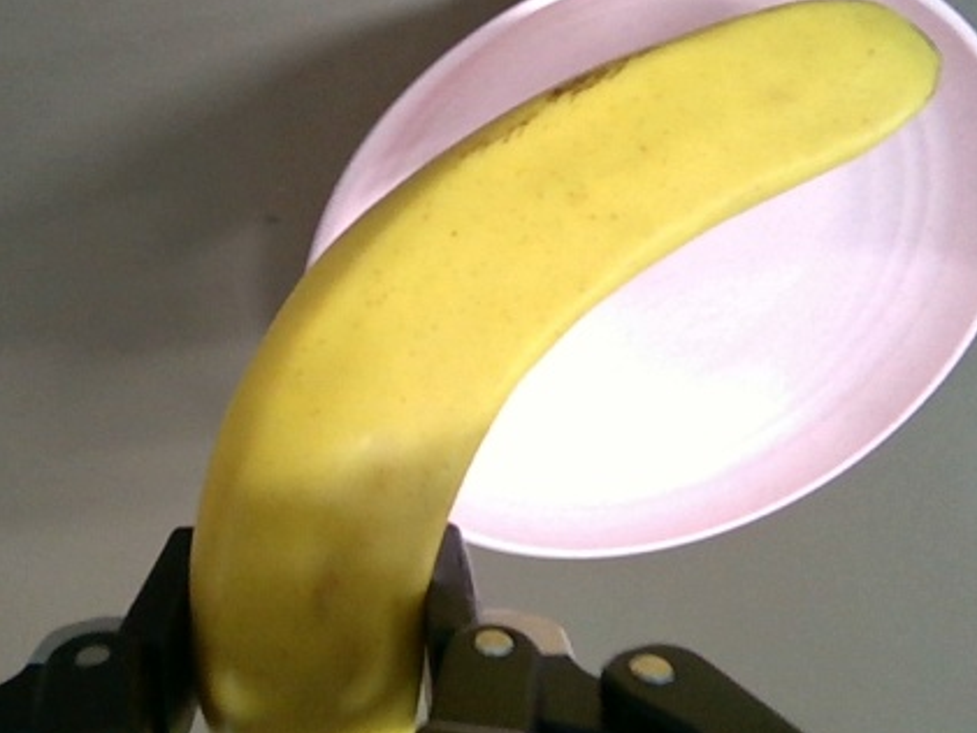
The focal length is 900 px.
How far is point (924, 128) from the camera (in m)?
0.23
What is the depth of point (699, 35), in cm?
14.7
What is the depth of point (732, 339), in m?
0.28
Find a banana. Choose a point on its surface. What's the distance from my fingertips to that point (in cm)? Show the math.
Where the fingertips would meet: pixel (315, 576), depth ≈ 16.4 cm
Banana: pixel (393, 356), depth ≈ 12.6 cm
Ahead = object depth − fingertip depth = 12.6 − 16.4 = -3.8 cm
Right of the fingertips ≈ 1.3 cm
Down from the fingertips ≈ -4.5 cm
Distance = √(ahead² + right² + down²) = √((-3.8)² + 1.3² + (-4.5)²) = 6.0 cm
